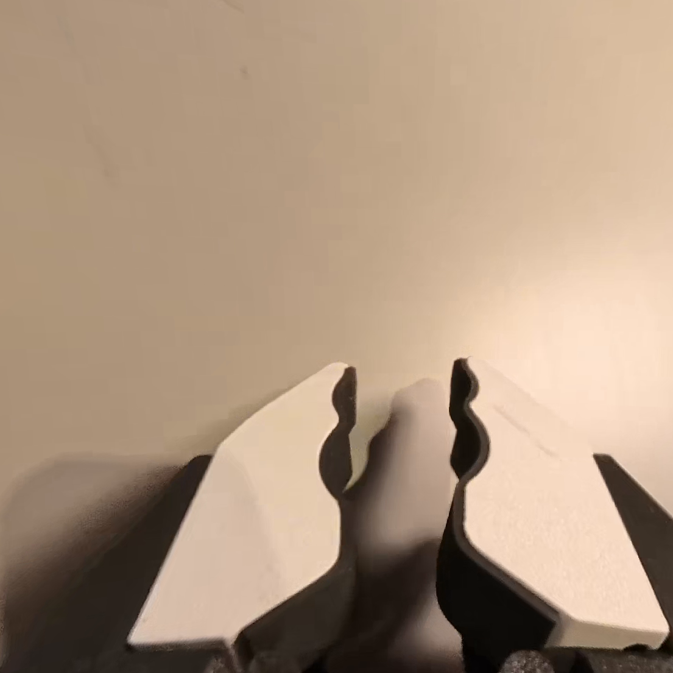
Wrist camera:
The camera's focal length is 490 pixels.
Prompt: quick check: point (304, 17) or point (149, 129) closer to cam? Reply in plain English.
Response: Point (149, 129) is nearer.

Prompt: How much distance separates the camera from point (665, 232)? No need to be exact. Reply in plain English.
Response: That's 0.20 metres.

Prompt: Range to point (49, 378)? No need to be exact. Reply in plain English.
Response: Point (49, 378) sits about 0.14 metres away.

